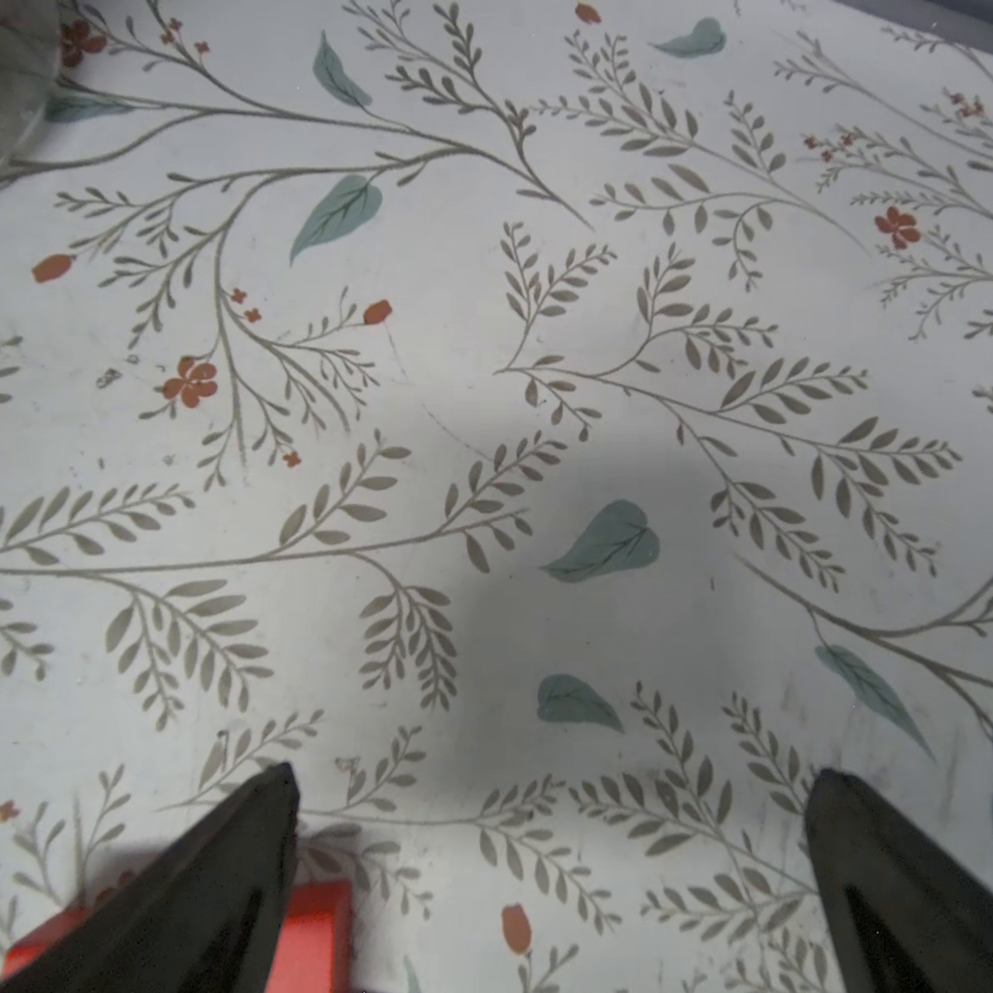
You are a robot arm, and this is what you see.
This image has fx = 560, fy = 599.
You point straight at the red block located at (307,932) after moving 5 cm left and 4 cm down.
